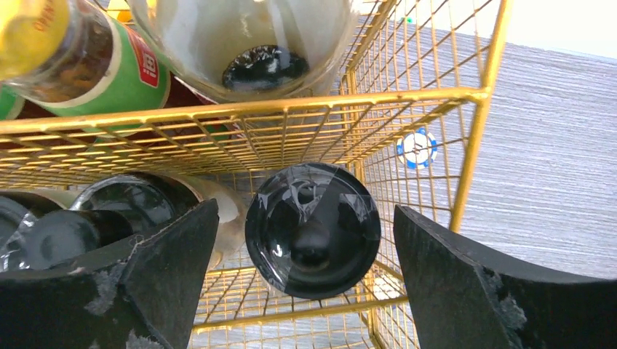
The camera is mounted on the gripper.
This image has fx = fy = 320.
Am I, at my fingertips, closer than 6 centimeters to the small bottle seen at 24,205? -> Nope
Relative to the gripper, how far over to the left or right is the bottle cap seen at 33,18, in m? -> 0.054 left
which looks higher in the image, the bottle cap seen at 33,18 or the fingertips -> The bottle cap seen at 33,18
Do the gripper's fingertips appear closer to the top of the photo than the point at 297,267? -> Yep
